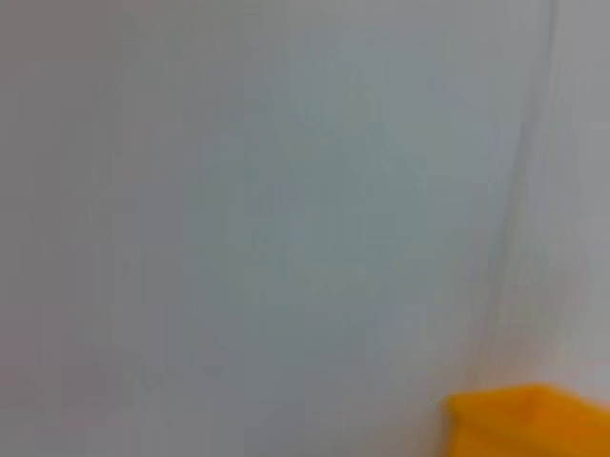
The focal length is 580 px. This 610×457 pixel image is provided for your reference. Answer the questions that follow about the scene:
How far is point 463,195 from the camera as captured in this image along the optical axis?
462 mm

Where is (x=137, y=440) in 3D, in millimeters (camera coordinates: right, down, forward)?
(-87, 114, 317)

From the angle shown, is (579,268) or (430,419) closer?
(430,419)

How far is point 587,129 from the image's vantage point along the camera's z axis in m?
0.575

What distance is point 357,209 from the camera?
38.9 cm

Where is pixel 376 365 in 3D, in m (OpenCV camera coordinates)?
(0.057, 0.099, 0.430)

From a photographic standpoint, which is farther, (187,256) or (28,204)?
(187,256)

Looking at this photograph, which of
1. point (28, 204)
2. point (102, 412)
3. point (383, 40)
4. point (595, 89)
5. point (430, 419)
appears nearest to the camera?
point (28, 204)

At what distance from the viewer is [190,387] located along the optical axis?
0.332 metres

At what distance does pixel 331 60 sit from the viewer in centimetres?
35.3

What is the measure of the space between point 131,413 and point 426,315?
243 millimetres

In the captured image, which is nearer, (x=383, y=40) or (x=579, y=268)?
(x=383, y=40)

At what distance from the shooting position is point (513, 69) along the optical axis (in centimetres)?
47.5

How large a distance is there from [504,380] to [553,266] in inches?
4.86

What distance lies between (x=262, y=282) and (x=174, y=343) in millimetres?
63

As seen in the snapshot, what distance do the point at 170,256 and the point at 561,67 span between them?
1.321 ft

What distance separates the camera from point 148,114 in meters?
0.290

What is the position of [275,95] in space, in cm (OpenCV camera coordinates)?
(-1.3, -7.8, 33.4)

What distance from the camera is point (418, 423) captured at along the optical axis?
479 millimetres

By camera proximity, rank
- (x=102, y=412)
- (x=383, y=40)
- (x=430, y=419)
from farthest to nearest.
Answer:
(x=430, y=419) → (x=383, y=40) → (x=102, y=412)

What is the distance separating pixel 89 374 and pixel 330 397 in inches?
6.83

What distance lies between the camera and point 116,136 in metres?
0.283

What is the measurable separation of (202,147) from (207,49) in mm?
50
